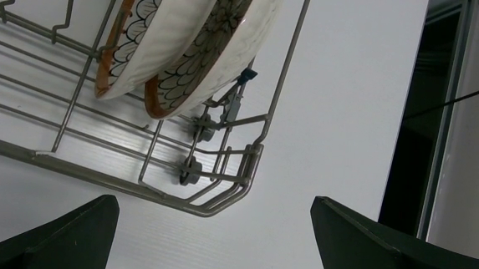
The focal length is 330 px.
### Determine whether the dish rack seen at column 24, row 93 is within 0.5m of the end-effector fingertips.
yes

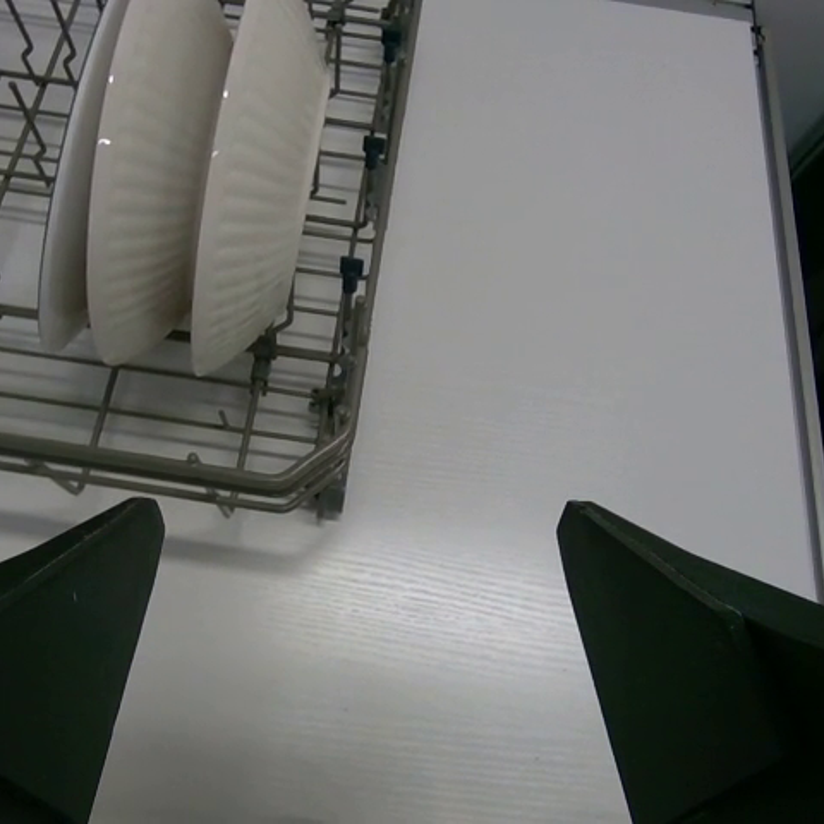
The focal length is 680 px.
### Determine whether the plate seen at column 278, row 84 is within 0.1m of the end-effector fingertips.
no

